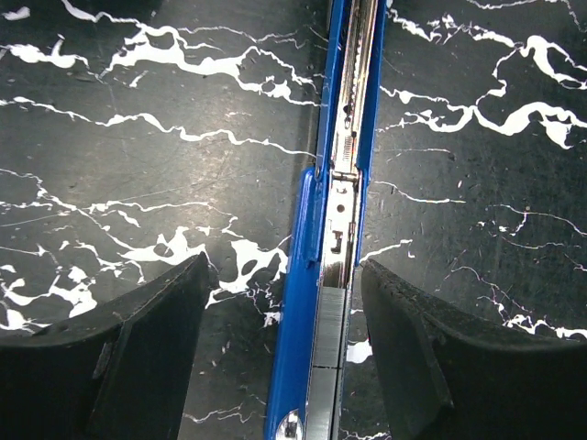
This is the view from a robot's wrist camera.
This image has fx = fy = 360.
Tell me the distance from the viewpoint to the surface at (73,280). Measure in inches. 6.7in
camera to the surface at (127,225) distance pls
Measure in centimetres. 17.5cm
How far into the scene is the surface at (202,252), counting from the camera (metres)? 0.180m
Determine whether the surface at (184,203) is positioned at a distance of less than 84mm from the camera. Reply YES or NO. NO
